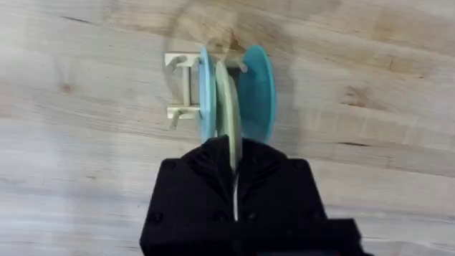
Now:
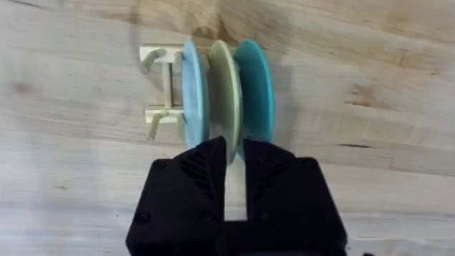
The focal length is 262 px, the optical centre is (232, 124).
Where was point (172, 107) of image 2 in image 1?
[190, 105]
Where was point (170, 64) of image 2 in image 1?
[189, 68]
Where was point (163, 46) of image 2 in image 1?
[184, 54]
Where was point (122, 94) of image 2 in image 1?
[149, 94]
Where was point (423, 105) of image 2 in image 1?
[415, 107]
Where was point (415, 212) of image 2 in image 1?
[418, 213]
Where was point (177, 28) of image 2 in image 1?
[196, 38]
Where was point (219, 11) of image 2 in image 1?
[230, 25]
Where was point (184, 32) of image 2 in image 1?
[202, 42]
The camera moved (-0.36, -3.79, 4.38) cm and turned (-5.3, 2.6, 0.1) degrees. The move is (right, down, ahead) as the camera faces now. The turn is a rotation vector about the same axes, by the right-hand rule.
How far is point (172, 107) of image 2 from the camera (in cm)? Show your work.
Same point in image 1: (190, 105)
Lens distortion: small
Corrected for the turn = (190, 105) rotated by (5.3, -2.6, -0.1) degrees = (177, 80)
Disparity in y = 80 − 107 = -27 px
Pixels from centre = 80 − 124 = -44 px
Depth = (focal length × move down − pixels from centre × move ahead) / disparity = (262 × (-3.79) − (-44) × 4.38) / (-27) = (-992.98 − (-192.72)) / (-27) = -800.26 / (-27) = 29.6 cm
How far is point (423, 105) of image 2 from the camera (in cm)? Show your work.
Same point in image 1: (415, 107)
Lens distortion: small
Corrected for the turn = (415, 107) rotated by (5.3, -2.6, -0.1) degrees = (400, 83)
Disparity in x = 400 − 423 = -23 px
Pixels from centre = 400 − 232 = 168 px
Depth = (focal length × move right − pixels from centre × move ahead) / disparity = (262 × (-0.36) − 168 × 4.38) / (-23) = (-94.32 − 735.84) / (-23) = -830.16 / (-23) = 36.1 cm
